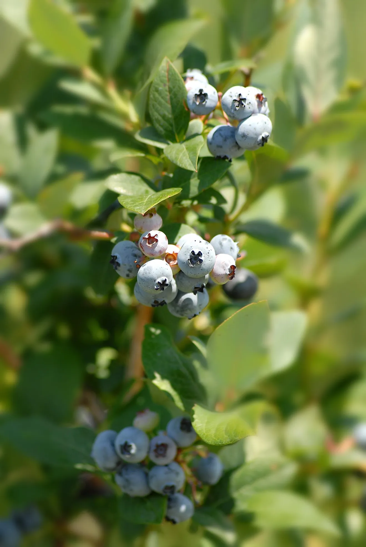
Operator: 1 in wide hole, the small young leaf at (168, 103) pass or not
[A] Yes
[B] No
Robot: [A] Yes
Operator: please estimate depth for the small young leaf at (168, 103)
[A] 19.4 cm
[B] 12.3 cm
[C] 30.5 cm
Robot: [C] 30.5 cm
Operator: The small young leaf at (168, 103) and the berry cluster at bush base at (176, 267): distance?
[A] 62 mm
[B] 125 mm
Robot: [A] 62 mm
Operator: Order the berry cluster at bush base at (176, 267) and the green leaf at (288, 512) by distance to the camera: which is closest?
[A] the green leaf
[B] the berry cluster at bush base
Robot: [B] the berry cluster at bush base
